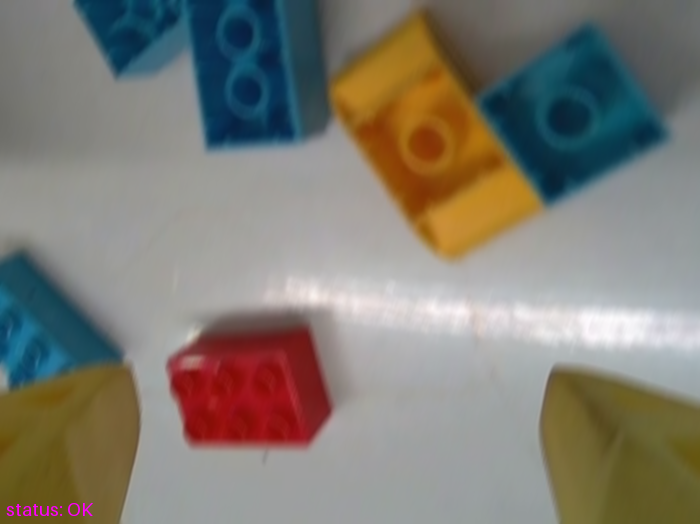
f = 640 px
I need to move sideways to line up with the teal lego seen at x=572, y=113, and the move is 5 centimeters right.
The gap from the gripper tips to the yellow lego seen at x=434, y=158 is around 8 centimeters.
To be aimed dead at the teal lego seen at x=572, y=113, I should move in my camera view up.
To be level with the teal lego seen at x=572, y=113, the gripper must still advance 7 centimeters.
